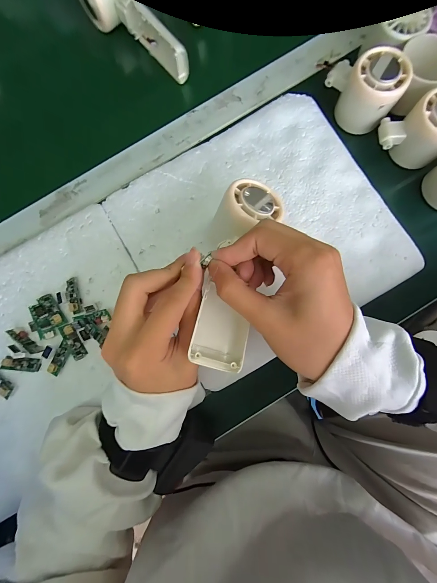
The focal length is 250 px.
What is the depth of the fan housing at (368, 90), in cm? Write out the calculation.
Opposite edges: (402, 51), (338, 126)
Actual size ≈ 10.4 cm
Size in the image = √((402 − 338)² + (126 − 51)²) = 99 px
Depth = focal length × actual size / size in the image = 250 × 10.4 / 99 = 26.3 cm
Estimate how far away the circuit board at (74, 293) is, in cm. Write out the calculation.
Opposite edges: (69, 278), (77, 314)
Actual size ≈ 3.9 cm
Size in the image = √((77 − 69)² + (314 − 278)²) = 37 px
Depth = focal length × actual size / size in the image = 250 × 3.9 / 37 = 26.4 cm
